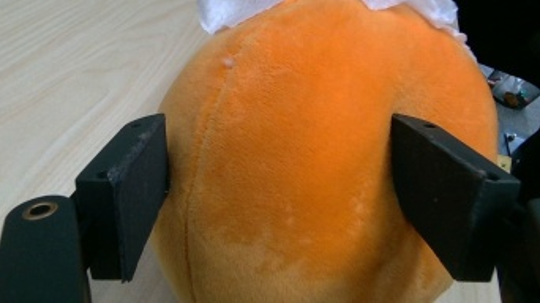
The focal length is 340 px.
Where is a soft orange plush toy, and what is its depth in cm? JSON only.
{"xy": [285, 228], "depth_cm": 8.3}
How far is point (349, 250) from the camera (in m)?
0.083
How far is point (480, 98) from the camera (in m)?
0.103
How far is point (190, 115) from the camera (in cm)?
9.5
